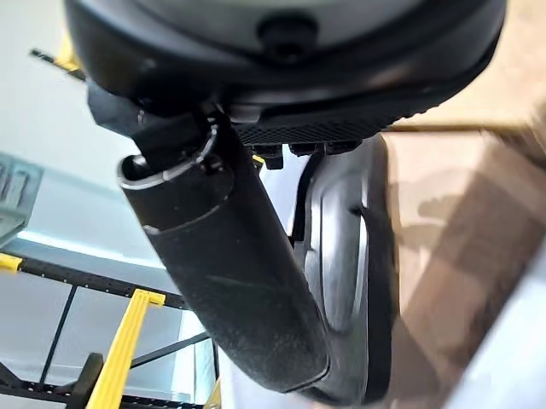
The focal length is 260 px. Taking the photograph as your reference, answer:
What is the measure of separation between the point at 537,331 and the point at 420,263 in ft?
0.253

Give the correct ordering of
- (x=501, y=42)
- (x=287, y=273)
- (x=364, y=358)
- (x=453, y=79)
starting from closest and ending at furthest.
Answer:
(x=453, y=79)
(x=287, y=273)
(x=364, y=358)
(x=501, y=42)

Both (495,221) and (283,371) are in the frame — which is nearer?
(283,371)

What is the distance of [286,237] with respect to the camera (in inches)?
3.15

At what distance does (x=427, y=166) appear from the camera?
0.732ft

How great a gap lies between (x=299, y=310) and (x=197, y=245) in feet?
0.132

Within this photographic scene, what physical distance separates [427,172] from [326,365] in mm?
189

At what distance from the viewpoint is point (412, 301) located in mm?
194

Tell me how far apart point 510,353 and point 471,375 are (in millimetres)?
30

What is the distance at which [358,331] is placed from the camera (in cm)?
16.8

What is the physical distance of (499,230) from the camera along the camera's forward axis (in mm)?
189

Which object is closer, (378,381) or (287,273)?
(287,273)

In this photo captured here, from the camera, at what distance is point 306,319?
0.282 feet

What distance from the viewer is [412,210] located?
8.62 inches

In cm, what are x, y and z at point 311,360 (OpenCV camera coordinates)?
(1.4, 5.4, 9.3)

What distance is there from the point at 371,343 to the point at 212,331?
12.3cm

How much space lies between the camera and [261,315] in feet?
0.257

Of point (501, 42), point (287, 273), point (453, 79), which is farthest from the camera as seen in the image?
point (501, 42)

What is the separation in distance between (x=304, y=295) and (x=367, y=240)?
0.116 m

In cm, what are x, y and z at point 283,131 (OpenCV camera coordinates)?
(0.3, -2.3, 7.2)

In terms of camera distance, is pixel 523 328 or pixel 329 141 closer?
pixel 329 141

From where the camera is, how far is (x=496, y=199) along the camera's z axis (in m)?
0.185

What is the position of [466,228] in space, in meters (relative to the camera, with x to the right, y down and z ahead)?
(0.140, 0.012, 0.188)
